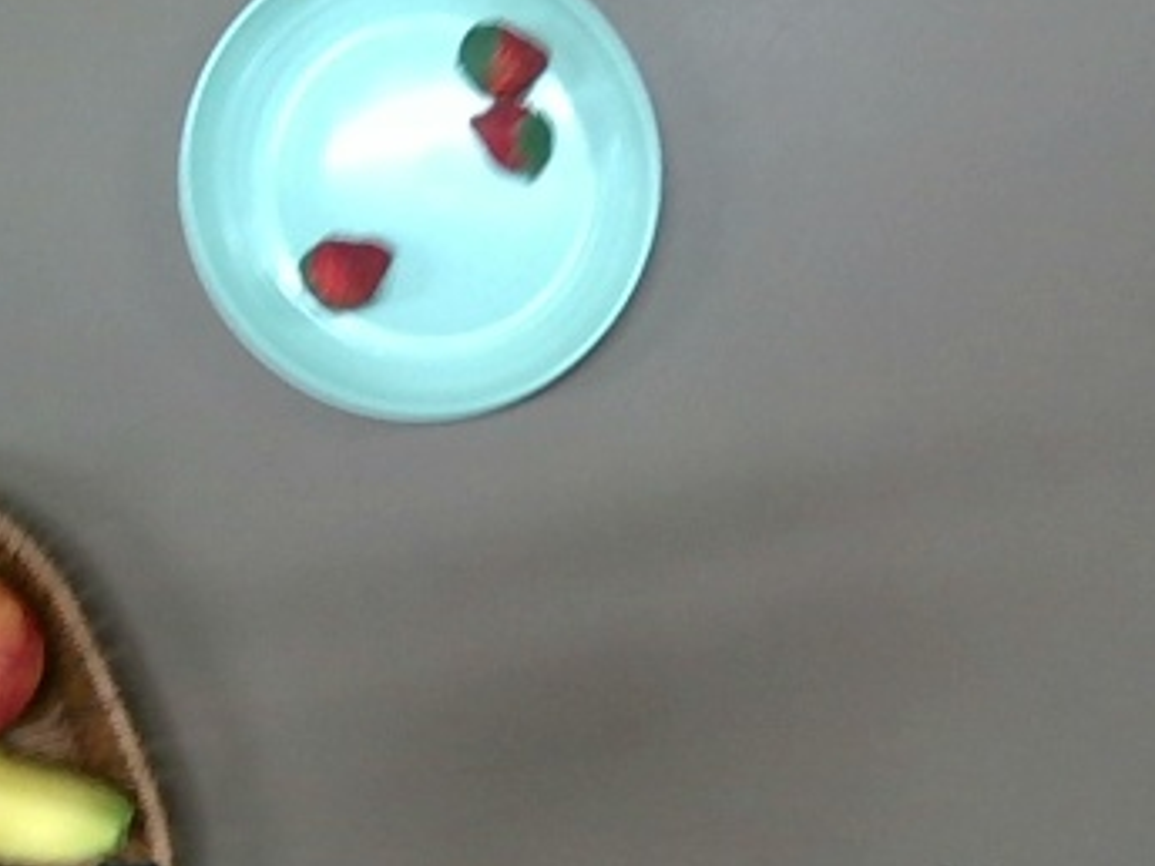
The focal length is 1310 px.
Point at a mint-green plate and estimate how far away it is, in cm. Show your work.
Pixel: (334, 105)
Edges: (182, 177), (659, 177)
Apparent span = 659 - 182 = 477 px
True span ≈ 19.8 cm
Depth = focal length · true span / apparent span = 1310 · 19.8 / 477 = 54.4 cm
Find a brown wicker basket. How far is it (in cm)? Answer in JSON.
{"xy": [78, 723], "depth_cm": 57.6}
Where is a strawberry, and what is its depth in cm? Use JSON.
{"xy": [498, 55], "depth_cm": 52.6}
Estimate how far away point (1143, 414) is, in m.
0.581
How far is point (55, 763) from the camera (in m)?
0.579
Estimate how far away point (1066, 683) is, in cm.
59.3
